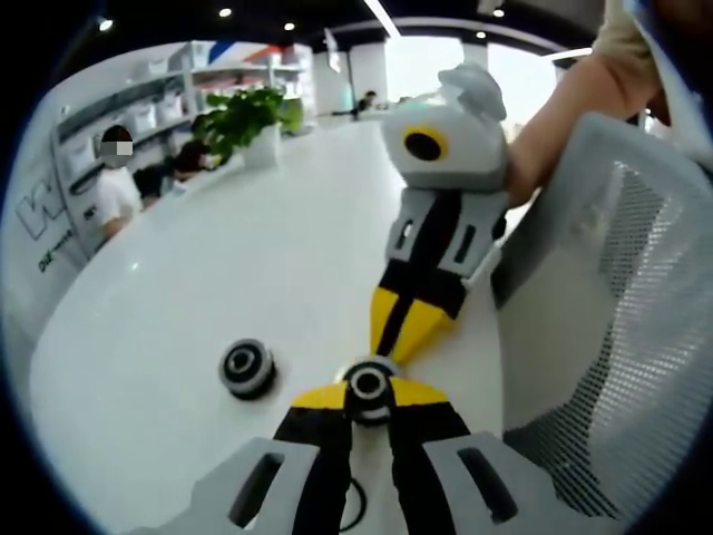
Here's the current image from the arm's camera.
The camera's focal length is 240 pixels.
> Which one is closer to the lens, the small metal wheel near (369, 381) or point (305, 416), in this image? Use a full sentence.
The small metal wheel near (369, 381) and point (305, 416) differ in depth, and the closer of them is point (305, 416).
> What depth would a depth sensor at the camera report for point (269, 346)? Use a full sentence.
From where the picture was taken, point (269, 346) is about 16.9 centimetres away.
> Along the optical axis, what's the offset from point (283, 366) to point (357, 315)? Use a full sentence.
Point (357, 315) is more remote from the camera than point (283, 366) by 3.0 centimetres.
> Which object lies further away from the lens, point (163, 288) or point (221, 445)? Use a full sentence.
Between point (163, 288) and point (221, 445), the more distant from the lens is point (163, 288).
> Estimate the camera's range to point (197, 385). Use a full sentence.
Relative to the camera, point (197, 385) sits at a depth of 14.0 centimetres.
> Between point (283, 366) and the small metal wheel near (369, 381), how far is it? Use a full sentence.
A straight line from the small metal wheel near (369, 381) to point (283, 366) would be 6.8 centimetres long.
